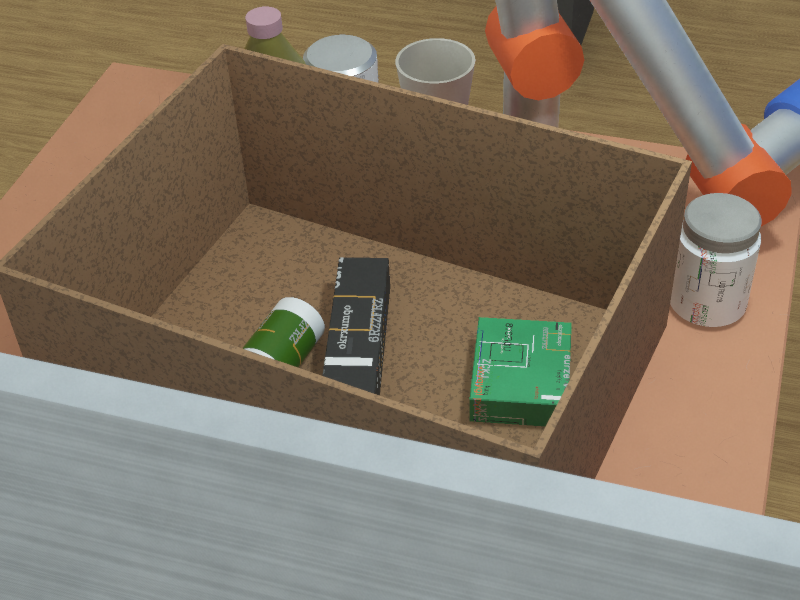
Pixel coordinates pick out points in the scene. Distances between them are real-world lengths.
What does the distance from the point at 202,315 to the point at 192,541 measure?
0.49m

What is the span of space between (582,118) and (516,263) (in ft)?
4.63

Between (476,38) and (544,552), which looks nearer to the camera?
(544,552)

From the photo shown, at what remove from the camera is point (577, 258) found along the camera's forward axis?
1.03m

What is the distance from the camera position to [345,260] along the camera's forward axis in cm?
105.4

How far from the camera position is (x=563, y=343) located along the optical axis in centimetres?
98.7

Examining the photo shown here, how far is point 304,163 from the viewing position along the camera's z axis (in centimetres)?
109.8

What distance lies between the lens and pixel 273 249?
44.08 inches

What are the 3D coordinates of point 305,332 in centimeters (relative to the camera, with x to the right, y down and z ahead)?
(-7.4, 2.6, 99.6)

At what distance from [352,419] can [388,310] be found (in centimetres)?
27.8

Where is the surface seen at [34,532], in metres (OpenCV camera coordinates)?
(-0.180, 0.115, 0.625)

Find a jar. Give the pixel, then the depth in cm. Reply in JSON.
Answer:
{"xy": [716, 259], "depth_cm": 97.8}

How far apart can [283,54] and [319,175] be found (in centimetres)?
10.7

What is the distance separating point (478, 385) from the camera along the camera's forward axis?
960mm

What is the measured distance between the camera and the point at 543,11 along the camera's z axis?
3.310ft

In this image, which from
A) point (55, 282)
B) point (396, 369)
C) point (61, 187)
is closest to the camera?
point (55, 282)

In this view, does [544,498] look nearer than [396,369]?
Yes

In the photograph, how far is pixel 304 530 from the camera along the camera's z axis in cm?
55.0
